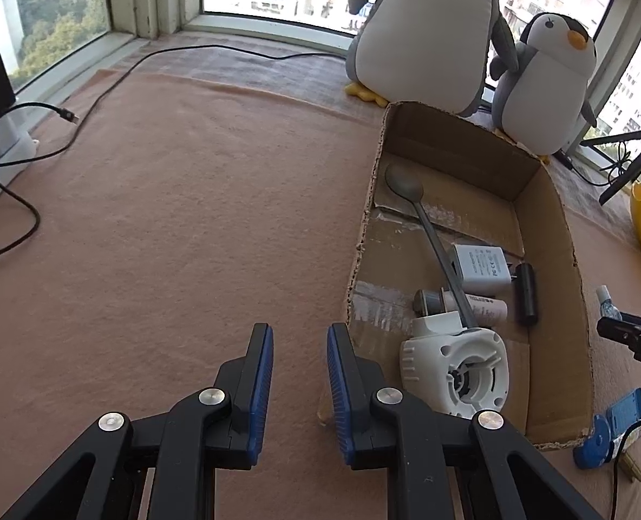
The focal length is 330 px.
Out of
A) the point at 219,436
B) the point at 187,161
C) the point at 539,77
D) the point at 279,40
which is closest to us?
the point at 219,436

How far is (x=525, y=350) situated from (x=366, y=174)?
204 mm

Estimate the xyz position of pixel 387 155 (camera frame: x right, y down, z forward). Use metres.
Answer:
(0.065, -0.099, 0.304)

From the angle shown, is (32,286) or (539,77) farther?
(539,77)

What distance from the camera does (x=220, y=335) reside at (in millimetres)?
193

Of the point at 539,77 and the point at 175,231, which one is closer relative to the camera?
the point at 175,231

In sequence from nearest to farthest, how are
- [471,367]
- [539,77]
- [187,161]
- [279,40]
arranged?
1. [471,367]
2. [187,161]
3. [539,77]
4. [279,40]

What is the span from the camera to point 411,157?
30.6cm

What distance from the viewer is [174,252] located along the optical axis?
8.53 inches

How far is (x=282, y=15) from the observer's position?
43.4cm

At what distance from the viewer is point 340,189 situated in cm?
27.6

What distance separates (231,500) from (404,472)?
13.9 cm

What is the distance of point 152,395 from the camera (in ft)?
0.54

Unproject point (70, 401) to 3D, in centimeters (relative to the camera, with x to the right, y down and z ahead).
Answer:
(-15.0, 8.9, 14.7)

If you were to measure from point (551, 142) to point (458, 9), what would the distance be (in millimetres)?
226

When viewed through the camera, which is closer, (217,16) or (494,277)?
(494,277)

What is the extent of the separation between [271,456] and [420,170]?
0.890ft

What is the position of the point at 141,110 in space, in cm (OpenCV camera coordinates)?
(-19.2, -16.1, 29.5)

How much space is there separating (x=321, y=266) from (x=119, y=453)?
0.19 meters

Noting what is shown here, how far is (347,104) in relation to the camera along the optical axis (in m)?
0.36

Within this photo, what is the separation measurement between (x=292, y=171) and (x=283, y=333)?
14.4cm

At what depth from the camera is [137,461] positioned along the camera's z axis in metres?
0.06

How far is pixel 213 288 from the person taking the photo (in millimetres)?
209
